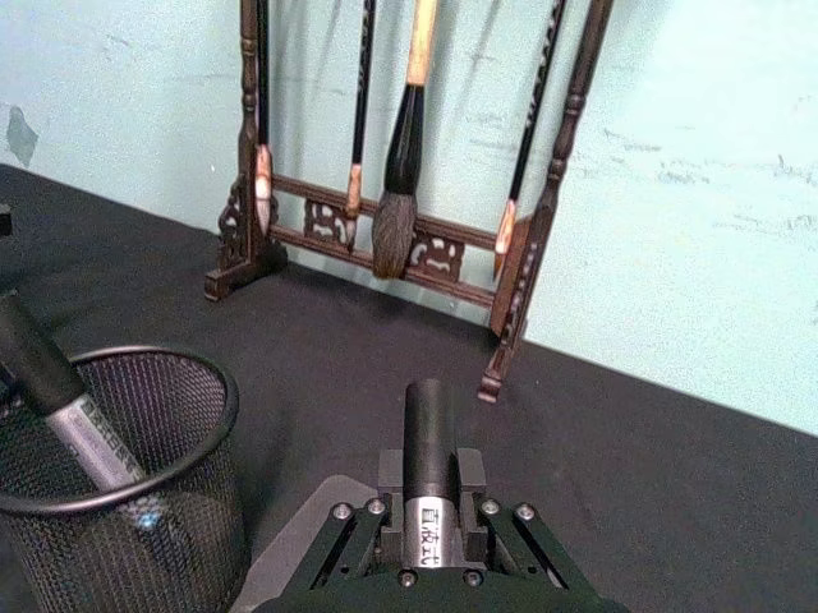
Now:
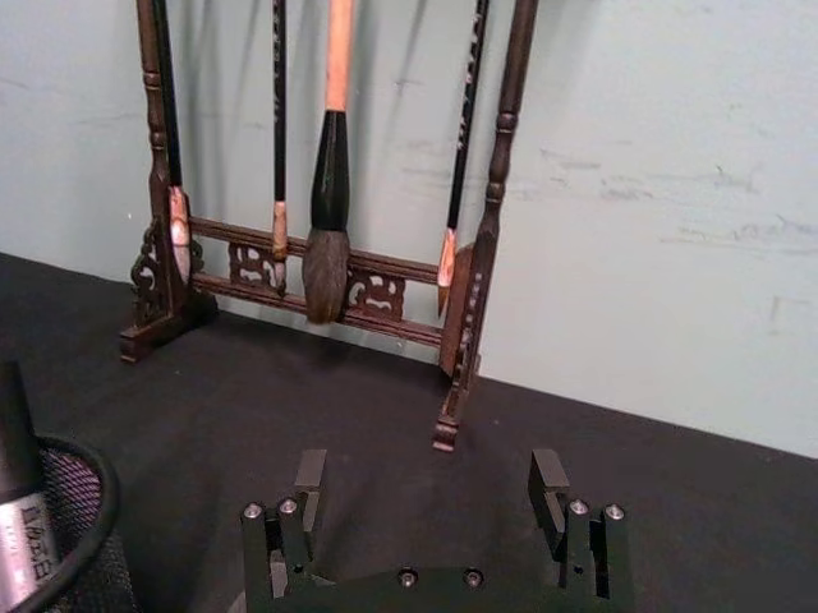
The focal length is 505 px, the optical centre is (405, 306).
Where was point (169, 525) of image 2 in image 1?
[251, 437]
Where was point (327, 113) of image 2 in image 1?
[408, 86]
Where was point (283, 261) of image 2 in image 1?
[354, 219]
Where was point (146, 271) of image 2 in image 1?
[231, 220]
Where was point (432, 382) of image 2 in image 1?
[481, 339]
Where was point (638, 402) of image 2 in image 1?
[674, 377]
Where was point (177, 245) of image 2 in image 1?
[259, 199]
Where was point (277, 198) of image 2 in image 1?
[354, 161]
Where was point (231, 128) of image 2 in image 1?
[313, 92]
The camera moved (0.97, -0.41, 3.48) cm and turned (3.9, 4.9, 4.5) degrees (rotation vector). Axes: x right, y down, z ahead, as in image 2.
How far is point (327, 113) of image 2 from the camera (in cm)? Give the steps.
Same point in image 1: (408, 86)
Lens distortion: small
Corrected for the turn = (408, 86) rotated by (-3.9, -4.9, -4.5) degrees = (350, 127)
Shift in x = 350 - 327 = 23 px
Pixels from centre = 350 - 405 = -55 px
Depth = (focal length * move right - pixels from centre * move ahead) / shift = (505 * 0.97 - (-55) * 3.48) / 23 = (489.85 - (-191.4)) / 23 = 681.25 / 23 = 29.6 cm
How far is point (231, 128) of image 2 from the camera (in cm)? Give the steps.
Same point in image 1: (313, 92)
Lens distortion: small
Corrected for the turn = (313, 92) rotated by (-3.9, -4.9, -4.5) degrees = (255, 137)
Shift in x = 255 - 231 = 24 px
Pixels from centre = 255 - 405 = -150 px
Depth = (focal length * move right - pixels from centre * move ahead) / shift = (505 * 0.97 - (-150) * 3.48) / 24 = (489.85 - (-522)) / 24 = 1011.85 / 24 = 42.2 cm
